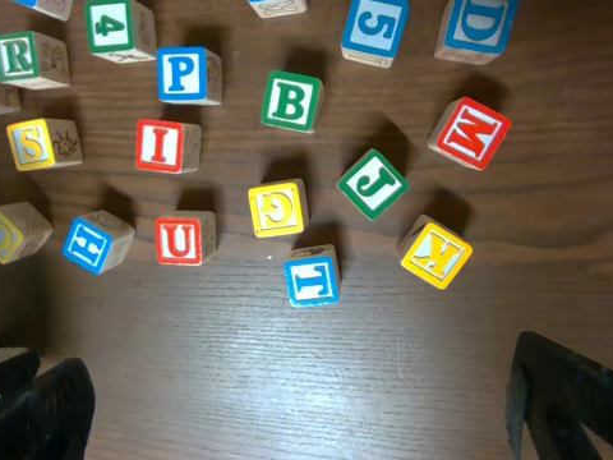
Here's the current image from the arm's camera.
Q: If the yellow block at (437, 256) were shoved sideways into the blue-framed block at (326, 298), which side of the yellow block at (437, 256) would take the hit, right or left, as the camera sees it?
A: Left
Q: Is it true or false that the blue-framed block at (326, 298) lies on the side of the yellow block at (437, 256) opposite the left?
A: False
